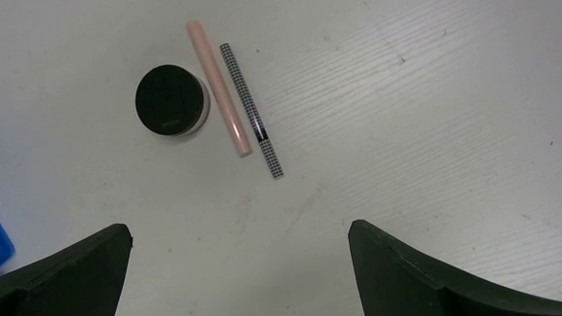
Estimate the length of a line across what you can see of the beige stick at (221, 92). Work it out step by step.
Real span ≈ 13.1 cm
Edge pixels: (192, 21), (246, 154)
Span in the image = √((246 - 192)² + (154 - 21)²) = 144 px
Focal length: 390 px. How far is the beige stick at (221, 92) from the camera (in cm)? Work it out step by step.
Depth = focal length · real span / span in the image = 390 · 13.1 / 144 = 35.5 cm
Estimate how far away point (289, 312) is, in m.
0.346
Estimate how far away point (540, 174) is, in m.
0.298
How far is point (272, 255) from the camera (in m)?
0.348
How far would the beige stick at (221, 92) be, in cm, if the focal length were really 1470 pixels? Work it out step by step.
Depth = focal length · real span / span in the image = 1470 · 13.1 / 144 = 133.7 cm
